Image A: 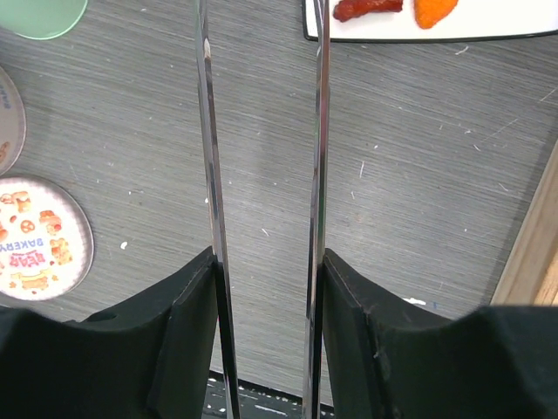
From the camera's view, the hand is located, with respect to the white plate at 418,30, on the left.
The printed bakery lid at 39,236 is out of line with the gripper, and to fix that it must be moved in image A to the right.
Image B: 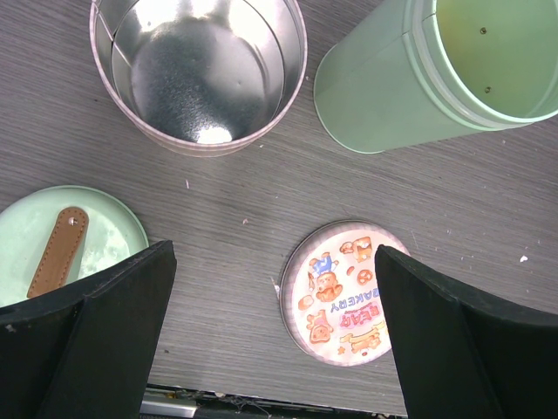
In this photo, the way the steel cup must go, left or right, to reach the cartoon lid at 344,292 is right.
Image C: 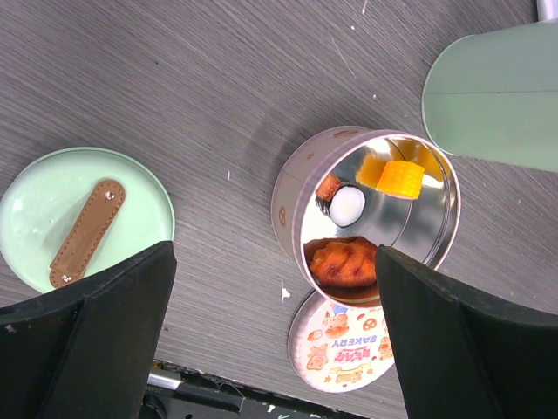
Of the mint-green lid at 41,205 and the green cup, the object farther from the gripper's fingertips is the green cup.
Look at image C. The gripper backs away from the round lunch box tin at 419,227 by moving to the left.
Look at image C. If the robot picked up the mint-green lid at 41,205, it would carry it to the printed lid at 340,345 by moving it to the right in the frame.
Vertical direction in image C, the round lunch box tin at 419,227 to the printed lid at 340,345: down.
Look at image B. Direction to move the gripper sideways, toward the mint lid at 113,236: left.
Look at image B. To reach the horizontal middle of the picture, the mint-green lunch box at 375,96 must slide left.
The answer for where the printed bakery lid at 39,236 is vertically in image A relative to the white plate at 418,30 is down.
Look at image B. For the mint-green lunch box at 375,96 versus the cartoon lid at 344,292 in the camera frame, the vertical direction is up.
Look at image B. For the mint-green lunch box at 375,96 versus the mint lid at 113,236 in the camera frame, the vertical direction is up.
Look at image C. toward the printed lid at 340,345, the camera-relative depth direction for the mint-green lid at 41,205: farther
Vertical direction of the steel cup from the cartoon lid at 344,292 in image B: up
